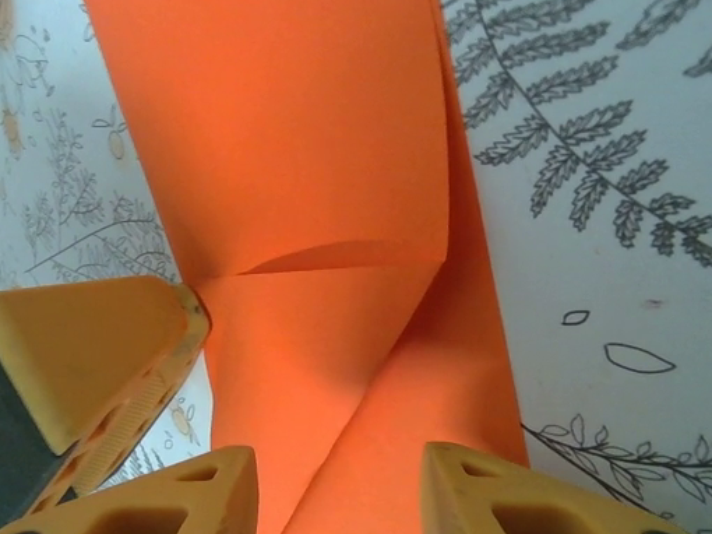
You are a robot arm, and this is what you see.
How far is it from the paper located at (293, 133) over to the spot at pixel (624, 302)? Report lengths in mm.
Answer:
Roughly 65 mm.
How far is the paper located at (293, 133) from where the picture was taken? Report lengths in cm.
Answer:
Roughly 10.5 cm.
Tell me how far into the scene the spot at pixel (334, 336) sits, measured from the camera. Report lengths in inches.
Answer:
Roughly 4.5 in.
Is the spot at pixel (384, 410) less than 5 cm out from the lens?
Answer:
Nope.
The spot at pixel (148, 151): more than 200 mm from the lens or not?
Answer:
Nope.
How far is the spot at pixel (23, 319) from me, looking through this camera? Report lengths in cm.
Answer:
Roughly 10.5 cm.
